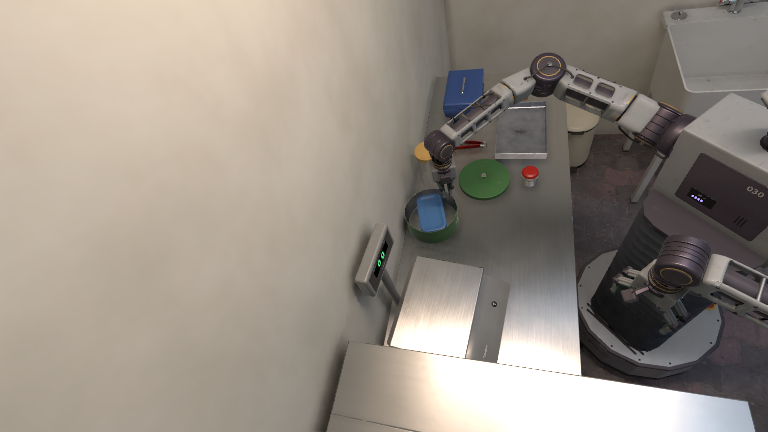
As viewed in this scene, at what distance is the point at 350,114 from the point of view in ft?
3.118

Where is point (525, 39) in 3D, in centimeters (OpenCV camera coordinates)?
(80.0, -99.7, 219.7)

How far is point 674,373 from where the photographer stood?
5.647 ft

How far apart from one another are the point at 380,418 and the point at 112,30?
0.786 meters

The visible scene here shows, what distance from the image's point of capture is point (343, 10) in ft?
2.903

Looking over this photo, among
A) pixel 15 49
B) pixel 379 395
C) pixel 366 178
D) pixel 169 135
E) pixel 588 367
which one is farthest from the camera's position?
pixel 588 367

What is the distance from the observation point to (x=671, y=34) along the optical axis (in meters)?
1.901

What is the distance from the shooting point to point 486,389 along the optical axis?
0.796m

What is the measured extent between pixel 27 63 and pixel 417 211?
1.318 m

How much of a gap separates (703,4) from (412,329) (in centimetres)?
210.6

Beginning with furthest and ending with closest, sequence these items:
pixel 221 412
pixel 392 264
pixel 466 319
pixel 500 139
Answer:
pixel 500 139 > pixel 392 264 > pixel 466 319 > pixel 221 412

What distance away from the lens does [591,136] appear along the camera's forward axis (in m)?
2.343

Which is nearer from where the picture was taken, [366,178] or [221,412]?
[221,412]

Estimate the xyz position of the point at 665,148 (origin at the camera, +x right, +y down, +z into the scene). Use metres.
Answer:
(0.788, -0.189, 1.088)

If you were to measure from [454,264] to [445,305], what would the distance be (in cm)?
14.4

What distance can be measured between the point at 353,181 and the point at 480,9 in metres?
1.634

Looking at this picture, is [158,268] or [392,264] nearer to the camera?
[158,268]

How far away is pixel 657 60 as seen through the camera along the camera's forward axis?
84.59 inches

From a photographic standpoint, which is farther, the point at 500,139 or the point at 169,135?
the point at 500,139

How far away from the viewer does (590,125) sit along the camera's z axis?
2.261 meters

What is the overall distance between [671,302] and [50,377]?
3.147 ft

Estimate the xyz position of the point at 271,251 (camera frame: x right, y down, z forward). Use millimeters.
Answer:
(-189, 60, 654)

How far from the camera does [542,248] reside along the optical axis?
1.357 metres
